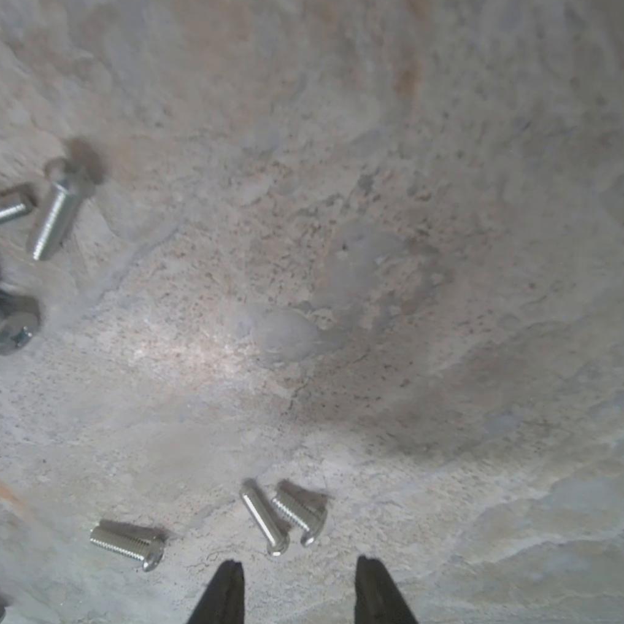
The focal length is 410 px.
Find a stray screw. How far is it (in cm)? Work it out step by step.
Pixel: (143, 549)
Edge pixels: (90, 541), (162, 557)
Apparent span = √((162 − 90)² + (557 − 541)²) = 74 px
Physical span ≈ 2.4 cm
Depth = focal length × physical span ÷ apparent span = 410 × 2.4 ÷ 74 = 13.3 cm
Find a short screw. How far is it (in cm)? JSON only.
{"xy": [12, 327], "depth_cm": 10.2}
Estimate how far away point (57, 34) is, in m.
0.081
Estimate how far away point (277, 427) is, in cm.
11.5
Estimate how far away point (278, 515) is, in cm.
12.8
